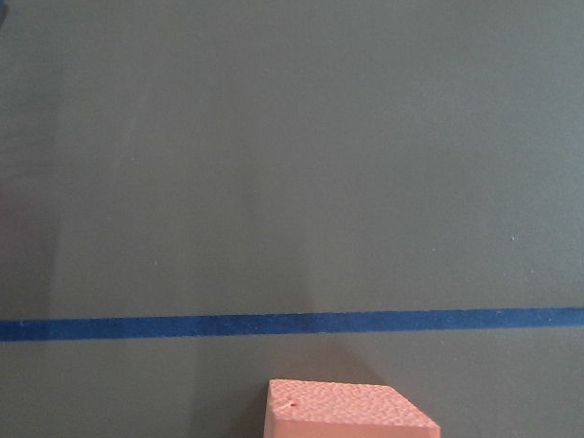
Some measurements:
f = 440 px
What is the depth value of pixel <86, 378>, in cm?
20.2

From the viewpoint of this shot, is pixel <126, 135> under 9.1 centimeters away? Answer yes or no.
no

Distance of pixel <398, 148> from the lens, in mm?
231

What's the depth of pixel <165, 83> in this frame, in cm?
22.5

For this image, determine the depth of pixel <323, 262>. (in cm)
21.9

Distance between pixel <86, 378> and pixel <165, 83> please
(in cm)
14.8

